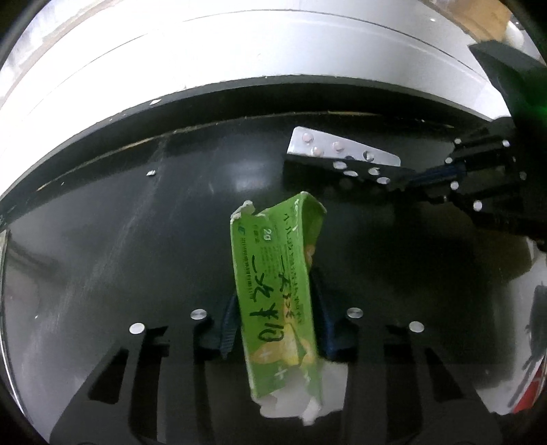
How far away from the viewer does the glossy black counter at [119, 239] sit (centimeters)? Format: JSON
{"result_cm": 15.8}
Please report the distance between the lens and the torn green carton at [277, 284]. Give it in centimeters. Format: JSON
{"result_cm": 10.4}
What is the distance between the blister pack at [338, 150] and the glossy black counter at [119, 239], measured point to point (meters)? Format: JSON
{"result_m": 0.220}
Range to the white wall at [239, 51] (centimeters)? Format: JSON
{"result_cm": 14.2}
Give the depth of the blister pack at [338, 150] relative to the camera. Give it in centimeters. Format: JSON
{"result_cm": 17.6}
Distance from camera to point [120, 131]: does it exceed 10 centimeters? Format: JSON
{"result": true}
